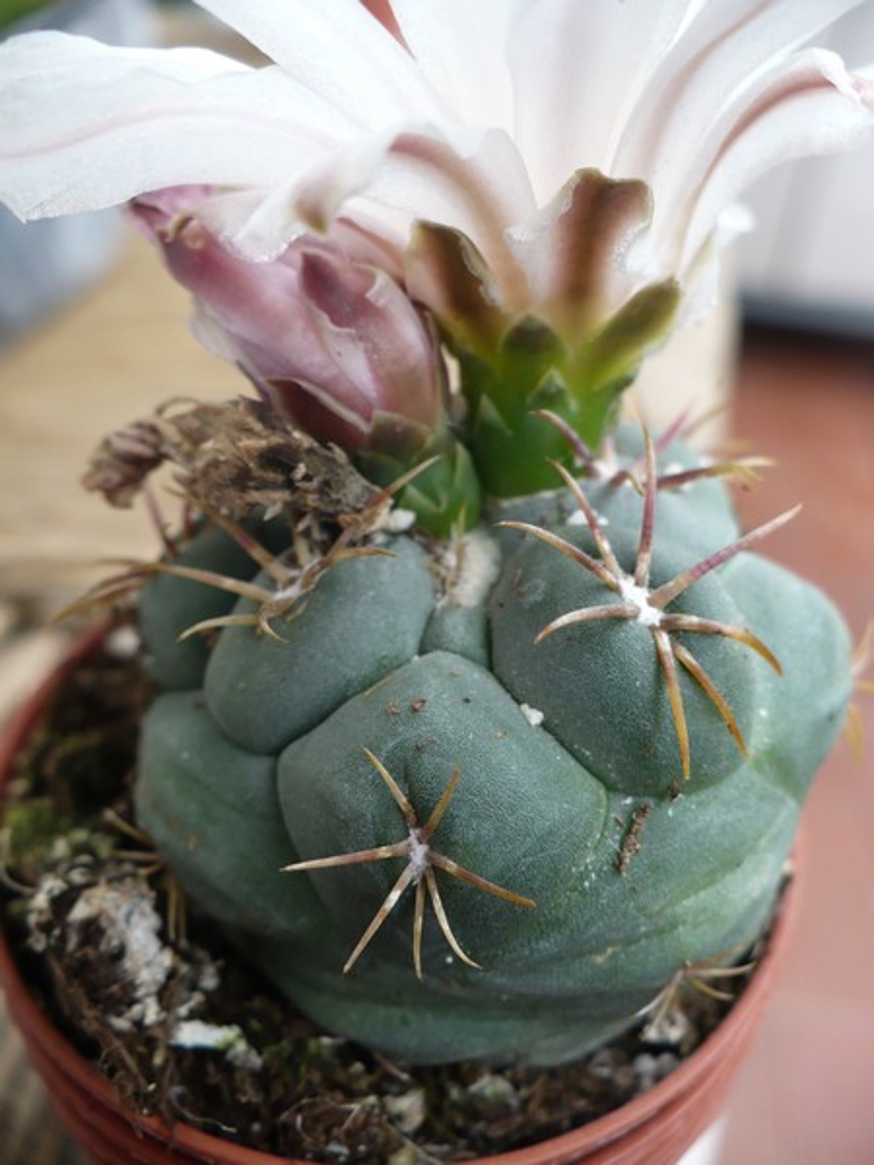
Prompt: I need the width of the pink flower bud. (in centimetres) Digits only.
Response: 1.3

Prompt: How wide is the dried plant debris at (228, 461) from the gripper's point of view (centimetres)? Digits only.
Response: 0.8

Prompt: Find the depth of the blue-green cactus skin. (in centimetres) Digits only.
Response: 11.9

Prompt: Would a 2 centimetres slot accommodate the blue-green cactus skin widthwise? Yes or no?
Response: No

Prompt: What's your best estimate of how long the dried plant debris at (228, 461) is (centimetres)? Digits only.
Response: 2.0

